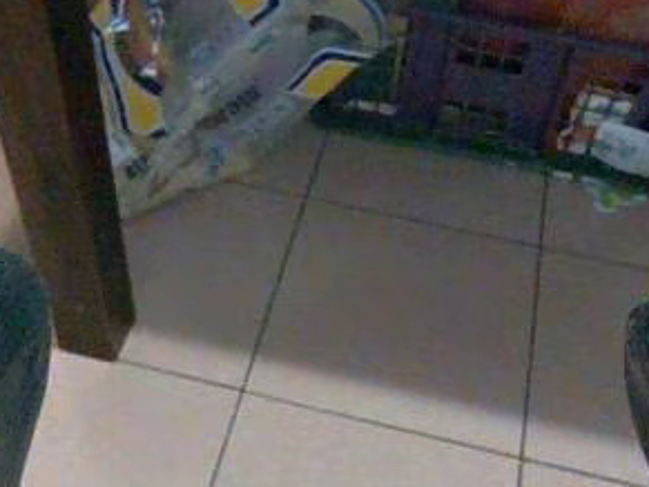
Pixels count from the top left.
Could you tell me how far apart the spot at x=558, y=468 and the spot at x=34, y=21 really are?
Estimated: 62 cm.
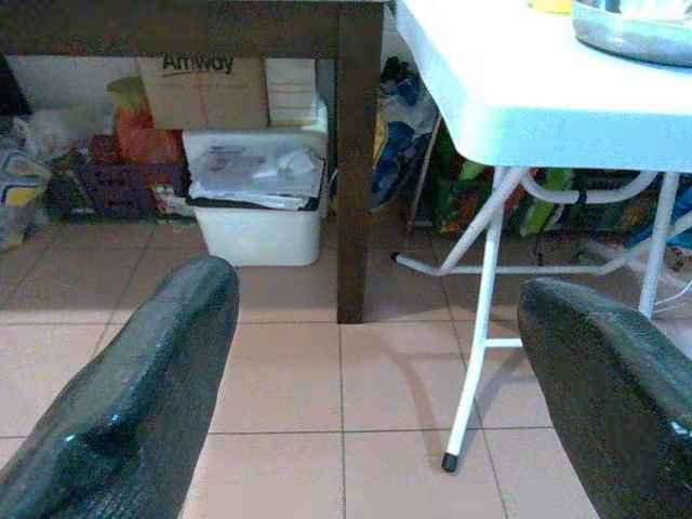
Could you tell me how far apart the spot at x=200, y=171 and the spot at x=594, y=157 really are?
Estimated: 96 cm.
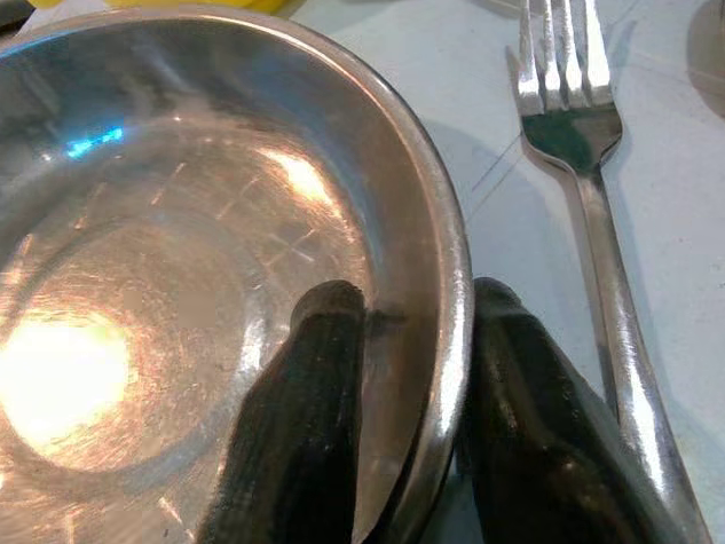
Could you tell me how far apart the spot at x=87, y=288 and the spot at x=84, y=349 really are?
Estimated: 2 cm.
